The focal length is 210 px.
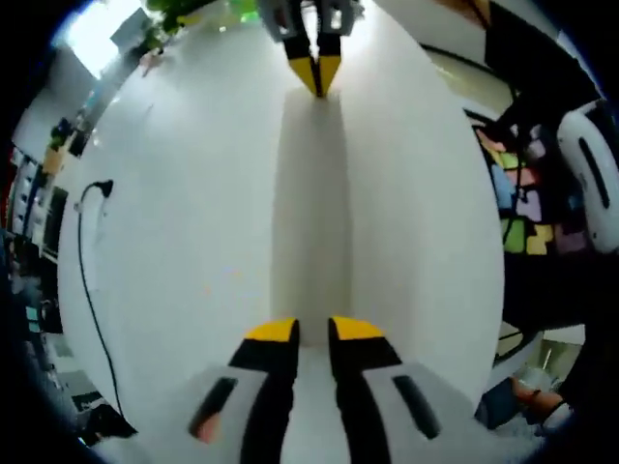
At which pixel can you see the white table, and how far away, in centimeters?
[184,222], 18.2 centimeters

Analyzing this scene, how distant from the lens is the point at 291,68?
0.457 ft

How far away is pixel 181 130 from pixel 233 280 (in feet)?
0.77

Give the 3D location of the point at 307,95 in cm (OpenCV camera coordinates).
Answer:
(-0.9, -13.8, 17.6)

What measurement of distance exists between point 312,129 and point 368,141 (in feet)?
0.20

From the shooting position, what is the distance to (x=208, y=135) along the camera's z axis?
20.9cm

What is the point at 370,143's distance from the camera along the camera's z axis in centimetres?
18.2

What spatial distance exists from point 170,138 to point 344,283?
0.30 m

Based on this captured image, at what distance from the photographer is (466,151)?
17.1 centimetres

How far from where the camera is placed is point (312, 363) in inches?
5.56

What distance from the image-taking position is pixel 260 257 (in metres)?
0.17

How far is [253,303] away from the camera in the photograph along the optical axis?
6.20 inches

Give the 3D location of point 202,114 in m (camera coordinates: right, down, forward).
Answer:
(-0.162, -0.164, 0.223)

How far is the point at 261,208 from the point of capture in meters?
0.18

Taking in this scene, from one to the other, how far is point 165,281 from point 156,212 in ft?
0.29

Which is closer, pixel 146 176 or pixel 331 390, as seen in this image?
pixel 331 390

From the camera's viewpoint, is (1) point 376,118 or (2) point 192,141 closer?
(1) point 376,118
